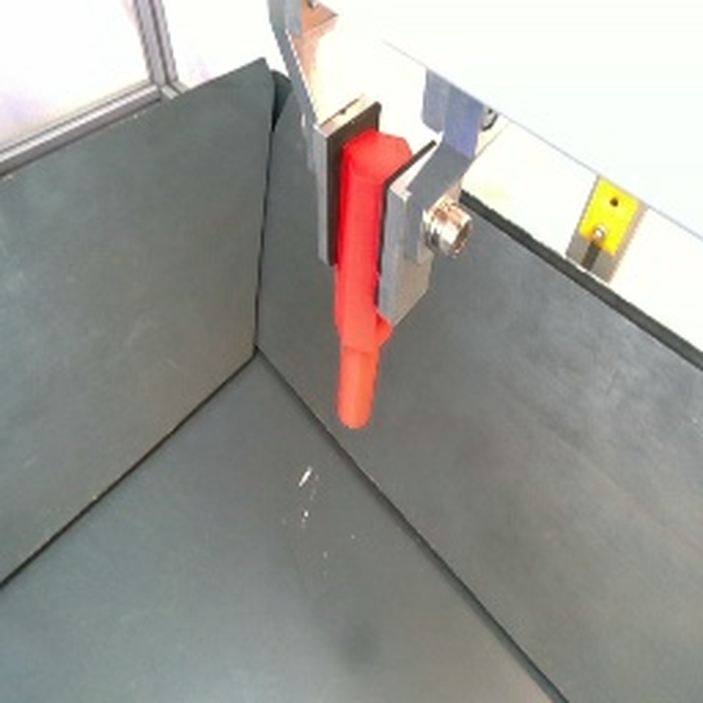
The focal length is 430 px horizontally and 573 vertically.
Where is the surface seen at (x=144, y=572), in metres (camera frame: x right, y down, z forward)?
(-0.166, 0.136, 0.356)

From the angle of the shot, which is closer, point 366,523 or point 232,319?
point 366,523

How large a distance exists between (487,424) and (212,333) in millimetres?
272

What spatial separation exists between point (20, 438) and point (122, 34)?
25.83 inches

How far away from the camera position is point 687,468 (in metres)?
0.28

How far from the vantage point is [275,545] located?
371mm

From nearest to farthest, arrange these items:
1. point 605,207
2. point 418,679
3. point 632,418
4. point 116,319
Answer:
1. point 632,418
2. point 418,679
3. point 605,207
4. point 116,319

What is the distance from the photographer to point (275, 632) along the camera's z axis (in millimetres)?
337

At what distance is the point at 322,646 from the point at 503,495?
16.8 cm

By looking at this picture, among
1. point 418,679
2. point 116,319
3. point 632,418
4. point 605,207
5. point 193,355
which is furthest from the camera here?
point 193,355

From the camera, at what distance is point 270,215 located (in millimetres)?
466

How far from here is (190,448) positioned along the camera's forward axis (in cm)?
41.4

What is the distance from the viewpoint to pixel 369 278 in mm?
142

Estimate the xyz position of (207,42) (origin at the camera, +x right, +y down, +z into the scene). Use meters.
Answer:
(-0.221, -0.380, 0.693)

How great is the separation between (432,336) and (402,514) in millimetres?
124

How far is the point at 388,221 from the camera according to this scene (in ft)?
0.40

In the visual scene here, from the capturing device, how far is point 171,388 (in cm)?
41.5

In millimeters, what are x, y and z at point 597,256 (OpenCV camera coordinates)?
(211, -61, 355)

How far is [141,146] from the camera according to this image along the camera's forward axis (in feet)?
1.30

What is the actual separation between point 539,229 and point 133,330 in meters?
0.37

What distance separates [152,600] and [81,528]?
86 millimetres

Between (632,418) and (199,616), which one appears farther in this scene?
(199,616)

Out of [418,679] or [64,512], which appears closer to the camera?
[418,679]
